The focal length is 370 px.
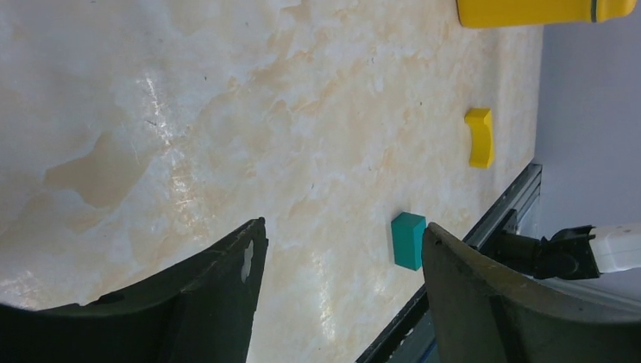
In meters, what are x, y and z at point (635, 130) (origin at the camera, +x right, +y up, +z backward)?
(0.608, 0.099, -0.680)

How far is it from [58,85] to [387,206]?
0.27 metres

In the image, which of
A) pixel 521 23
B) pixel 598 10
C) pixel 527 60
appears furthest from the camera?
pixel 527 60

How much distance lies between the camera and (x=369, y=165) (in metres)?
0.32

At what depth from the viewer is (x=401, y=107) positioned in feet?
1.13

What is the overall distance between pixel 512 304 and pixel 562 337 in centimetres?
1.8

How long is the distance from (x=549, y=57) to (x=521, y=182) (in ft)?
0.86

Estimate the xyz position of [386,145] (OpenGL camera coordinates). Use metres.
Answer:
(0.059, 0.032, -0.332)

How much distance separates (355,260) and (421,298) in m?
0.17

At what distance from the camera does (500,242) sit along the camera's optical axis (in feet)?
1.97

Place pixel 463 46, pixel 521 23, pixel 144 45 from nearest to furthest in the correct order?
pixel 144 45 < pixel 521 23 < pixel 463 46

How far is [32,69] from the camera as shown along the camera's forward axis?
0.14 meters

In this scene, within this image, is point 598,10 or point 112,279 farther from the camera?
point 598,10

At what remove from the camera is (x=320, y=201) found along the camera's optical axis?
277 mm

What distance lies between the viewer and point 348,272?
0.32 meters

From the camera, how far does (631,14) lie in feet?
2.05

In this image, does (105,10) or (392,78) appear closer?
(105,10)

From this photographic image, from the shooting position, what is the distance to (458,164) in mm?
464

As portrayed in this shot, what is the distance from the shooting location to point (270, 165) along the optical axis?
237mm

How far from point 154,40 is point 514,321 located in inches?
7.09

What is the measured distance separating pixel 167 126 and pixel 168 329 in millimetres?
136

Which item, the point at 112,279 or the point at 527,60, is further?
the point at 527,60

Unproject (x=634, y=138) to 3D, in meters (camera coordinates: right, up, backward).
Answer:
(0.612, 0.084, -0.686)
